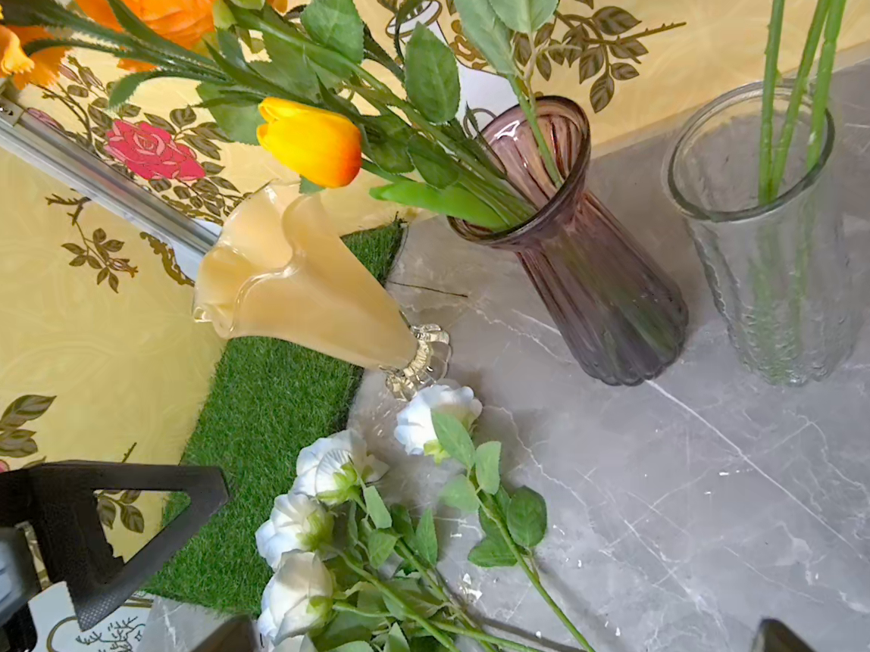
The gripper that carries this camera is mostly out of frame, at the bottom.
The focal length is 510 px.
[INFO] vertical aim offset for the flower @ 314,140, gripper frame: Up: 0.066 m
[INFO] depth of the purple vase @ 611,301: 0.351 m
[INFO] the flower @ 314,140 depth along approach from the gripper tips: 0.174 m
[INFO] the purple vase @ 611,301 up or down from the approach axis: Down
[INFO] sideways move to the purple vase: Right: 0.078 m
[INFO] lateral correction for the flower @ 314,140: Left
